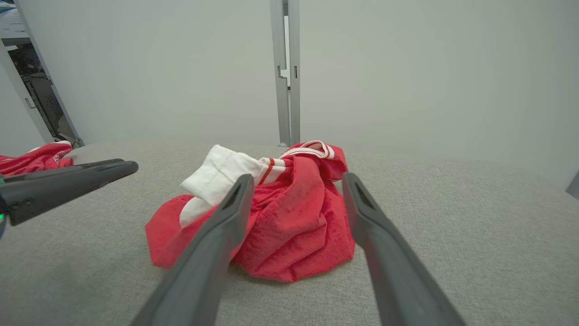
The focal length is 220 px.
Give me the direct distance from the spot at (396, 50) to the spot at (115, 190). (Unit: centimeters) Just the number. 73.8
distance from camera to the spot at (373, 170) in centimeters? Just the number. 38.6
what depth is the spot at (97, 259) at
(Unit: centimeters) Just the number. 24.4
